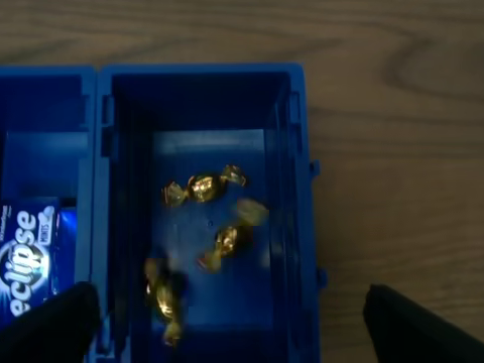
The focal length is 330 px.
- end effector lateral offset to the gold-wrapped candy at column 204, row 190: left: 2.3 centimetres
- sideways alignment to the blue tray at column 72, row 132: left: 11.6 centimetres
- wrist frame vert delta from the gripper axis to the gold candy at column 163, row 300: down: 8.5 centimetres
- the gold candy at column 163, row 300 L/R of the gripper: left
- approach-axis distance from the fingertips to the blue tray: 14.3 centimetres
